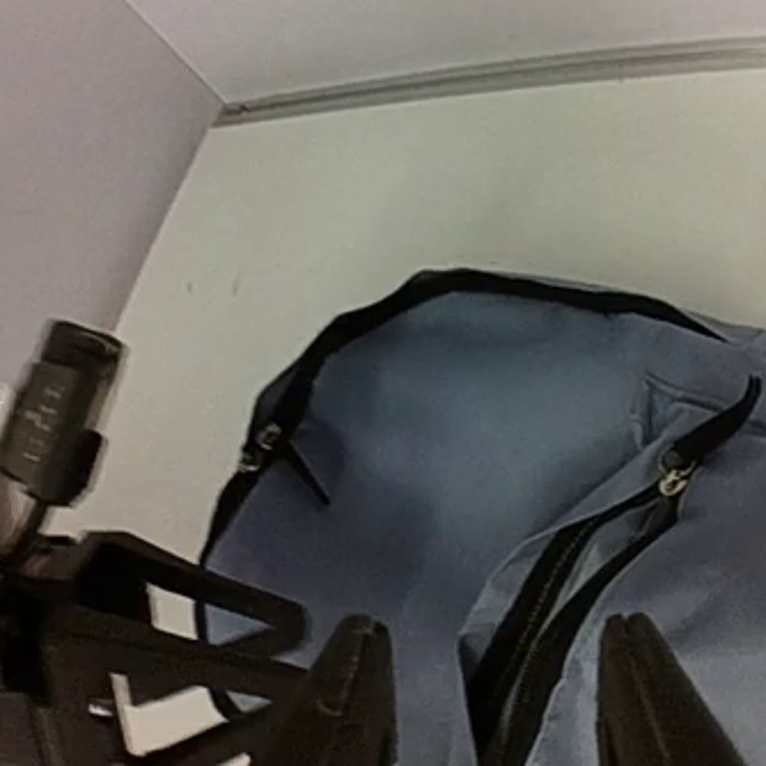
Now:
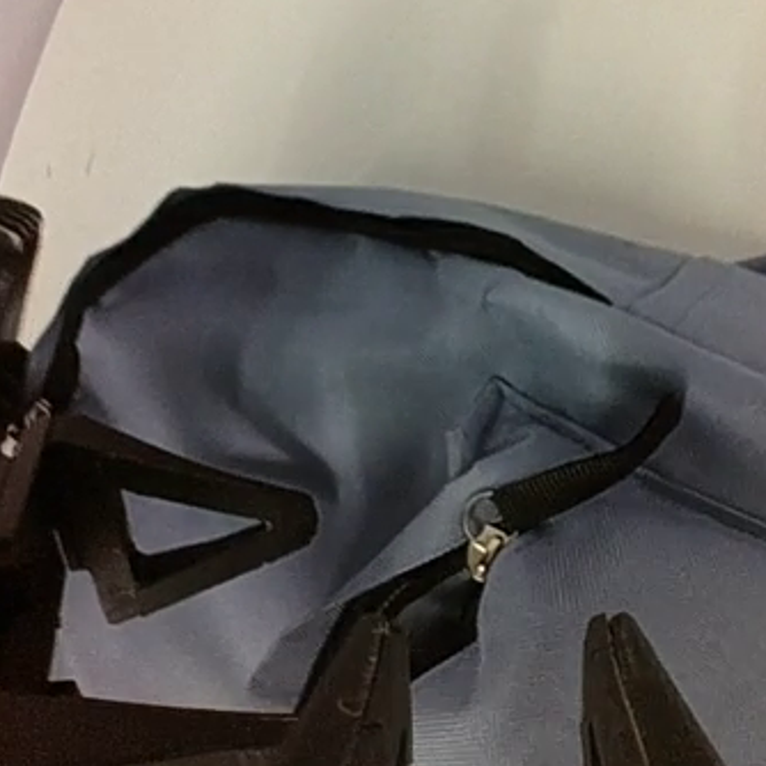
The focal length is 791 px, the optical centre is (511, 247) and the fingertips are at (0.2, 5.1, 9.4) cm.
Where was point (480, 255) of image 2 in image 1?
[648, 314]
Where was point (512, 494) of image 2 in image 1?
[683, 445]
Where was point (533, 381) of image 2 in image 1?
[687, 385]
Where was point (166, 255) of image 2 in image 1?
[401, 318]
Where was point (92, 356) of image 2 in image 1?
[327, 388]
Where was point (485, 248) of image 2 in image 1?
[650, 310]
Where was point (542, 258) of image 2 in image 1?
[687, 317]
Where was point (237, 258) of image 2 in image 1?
[460, 318]
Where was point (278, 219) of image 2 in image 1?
[498, 292]
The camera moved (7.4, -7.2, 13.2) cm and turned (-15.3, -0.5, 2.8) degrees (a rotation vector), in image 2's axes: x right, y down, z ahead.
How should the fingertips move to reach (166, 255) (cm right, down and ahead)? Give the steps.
Match in image 1: (401, 318)
Lens distortion: too large to triangulate
Estimated depth: about 26.3 cm
Right of the camera: about -12.2 cm
Down from the camera: about 0.3 cm
From the fingertips = (right, down, depth) - fingertips = (-12.2, 0.3, 26.3) - (0.2, 5.1, 9.4) = (-12.4, -4.8, 16.9) cm
Between the fingers? no
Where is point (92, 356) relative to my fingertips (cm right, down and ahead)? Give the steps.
Match in image 1: (327, 388)
Lens distortion: too large to triangulate
Estimated depth: about 27.4 cm
Right of the camera: about -16.1 cm
Down from the camera: about 4.2 cm
From the fingertips = (right, down, depth) - fingertips = (-16.1, 4.2, 27.4) - (0.2, 5.1, 9.4) = (-16.3, -0.9, 18.0) cm
Between the fingers? no
